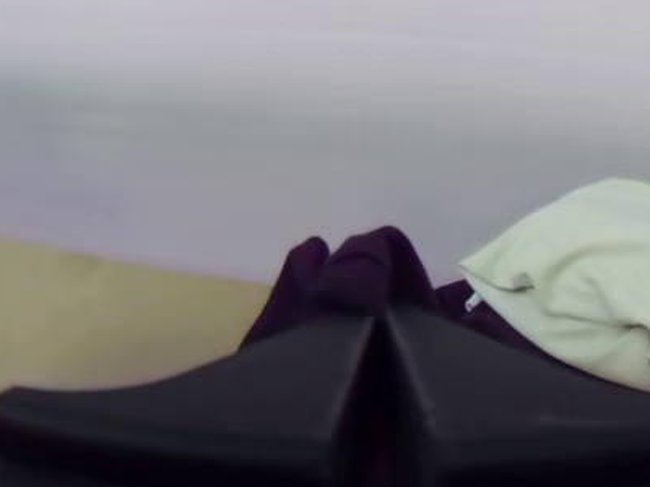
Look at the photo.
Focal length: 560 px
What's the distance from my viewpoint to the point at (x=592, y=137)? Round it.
46 centimetres.
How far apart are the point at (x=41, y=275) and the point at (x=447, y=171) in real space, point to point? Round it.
39 centimetres.
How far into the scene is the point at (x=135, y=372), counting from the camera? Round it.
39 centimetres.
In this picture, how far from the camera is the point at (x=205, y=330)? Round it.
43 centimetres.
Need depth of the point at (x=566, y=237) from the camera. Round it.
28 centimetres.
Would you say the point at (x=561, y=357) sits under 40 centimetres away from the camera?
Yes.
